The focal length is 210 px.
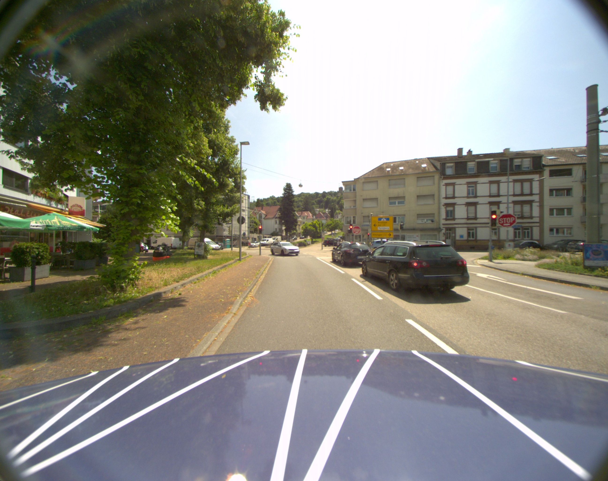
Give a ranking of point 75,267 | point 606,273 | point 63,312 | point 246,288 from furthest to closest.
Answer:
point 75,267
point 606,273
point 246,288
point 63,312

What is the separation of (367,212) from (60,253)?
35196 mm

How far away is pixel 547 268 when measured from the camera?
386 inches

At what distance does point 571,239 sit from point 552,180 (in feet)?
28.5

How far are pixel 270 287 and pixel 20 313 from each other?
561 cm

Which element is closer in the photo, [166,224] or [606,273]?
[166,224]

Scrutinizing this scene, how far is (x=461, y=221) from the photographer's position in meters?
32.6

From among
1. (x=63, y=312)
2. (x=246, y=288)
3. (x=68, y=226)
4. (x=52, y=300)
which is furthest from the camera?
(x=68, y=226)

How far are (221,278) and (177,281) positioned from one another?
1.95 metres

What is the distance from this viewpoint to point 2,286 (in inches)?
276

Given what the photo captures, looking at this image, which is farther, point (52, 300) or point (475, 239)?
point (475, 239)

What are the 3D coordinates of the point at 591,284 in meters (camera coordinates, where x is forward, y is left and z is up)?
(7.16, -9.61, -1.40)

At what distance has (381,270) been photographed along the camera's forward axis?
727cm

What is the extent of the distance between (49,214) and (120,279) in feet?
45.3

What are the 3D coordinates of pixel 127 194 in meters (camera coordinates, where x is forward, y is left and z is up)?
(5.65, 4.72, 1.29)

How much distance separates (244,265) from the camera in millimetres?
13432

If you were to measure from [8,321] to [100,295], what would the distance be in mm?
1400

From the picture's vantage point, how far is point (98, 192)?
17.9ft

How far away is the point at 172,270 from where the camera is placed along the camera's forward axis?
997cm

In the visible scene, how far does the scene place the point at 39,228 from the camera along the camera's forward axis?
32.1ft

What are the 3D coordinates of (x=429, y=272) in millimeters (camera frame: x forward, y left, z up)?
(5405, -3150, -745)

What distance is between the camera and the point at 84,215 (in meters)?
16.1

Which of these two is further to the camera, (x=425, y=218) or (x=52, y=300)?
(x=425, y=218)
